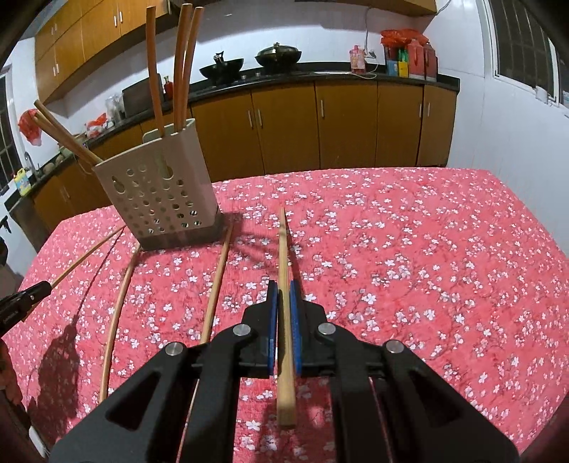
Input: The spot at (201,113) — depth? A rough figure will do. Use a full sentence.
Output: Relative to the camera, the spot at (201,113) sits at a depth of 112cm.
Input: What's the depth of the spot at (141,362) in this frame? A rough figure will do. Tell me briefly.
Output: The spot at (141,362) is at a depth of 15cm.
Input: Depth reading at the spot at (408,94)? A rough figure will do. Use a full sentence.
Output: The camera sees the spot at (408,94) at a depth of 109cm.
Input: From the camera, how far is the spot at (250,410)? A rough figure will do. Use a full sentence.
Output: The photo places the spot at (250,410) at a depth of 12cm.
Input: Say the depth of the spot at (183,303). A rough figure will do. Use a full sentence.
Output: The range from the camera to the spot at (183,303) is 20cm.
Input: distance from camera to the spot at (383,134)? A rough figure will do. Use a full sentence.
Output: The distance between the lens and the spot at (383,134) is 129cm.
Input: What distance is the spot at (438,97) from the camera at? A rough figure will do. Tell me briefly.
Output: The spot at (438,97) appears at a camera distance of 108cm.
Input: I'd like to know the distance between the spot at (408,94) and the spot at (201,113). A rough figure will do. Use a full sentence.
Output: From the spot at (408,94) to the spot at (201,113) it is 135cm.
